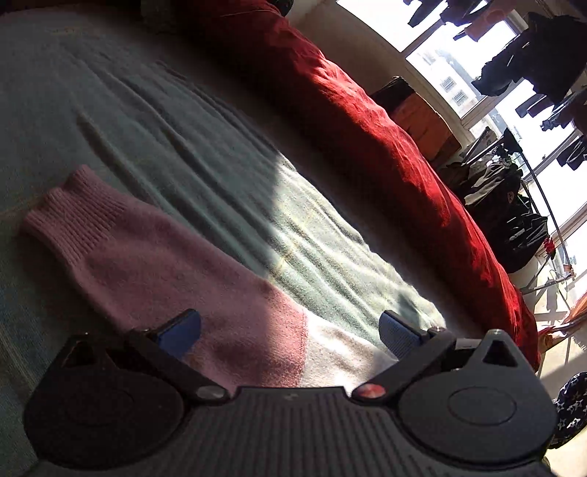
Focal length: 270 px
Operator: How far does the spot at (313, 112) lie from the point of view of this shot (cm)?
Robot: around 50.3 centimeters
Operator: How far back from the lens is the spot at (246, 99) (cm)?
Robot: around 45.5 centimeters
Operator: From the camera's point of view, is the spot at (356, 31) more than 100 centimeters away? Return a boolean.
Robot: true
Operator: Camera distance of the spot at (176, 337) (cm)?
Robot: around 11.0 centimeters
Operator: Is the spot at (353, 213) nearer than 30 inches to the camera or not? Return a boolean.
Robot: true
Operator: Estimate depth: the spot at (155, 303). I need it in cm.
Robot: around 14.5 centimeters
